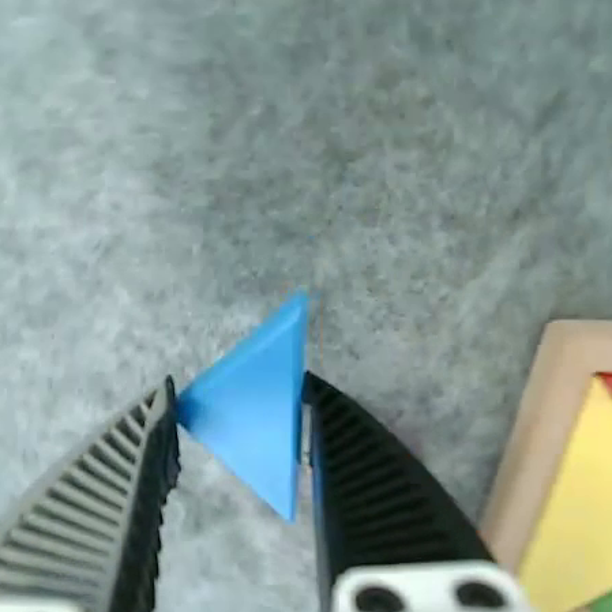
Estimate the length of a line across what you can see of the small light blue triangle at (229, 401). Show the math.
Physical span ~ 2.4 cm
Edge pixels: (179, 398), (300, 407)
Span in pixels = sqrt((300 - 179)**2 + (407 - 398)**2) = 121 px
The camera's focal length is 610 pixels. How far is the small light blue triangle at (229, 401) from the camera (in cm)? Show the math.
Depth = focal length * physical span / span in pixels = 610 * 2.4 / 121 = 12.1 cm
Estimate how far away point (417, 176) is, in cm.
13.1
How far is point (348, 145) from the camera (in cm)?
12.7
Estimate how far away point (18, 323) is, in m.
0.141
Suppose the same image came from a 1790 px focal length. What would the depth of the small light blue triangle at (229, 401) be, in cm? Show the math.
Depth = focal length * physical span / span in pixels = 1790 * 2.4 / 121 = 35.5 cm
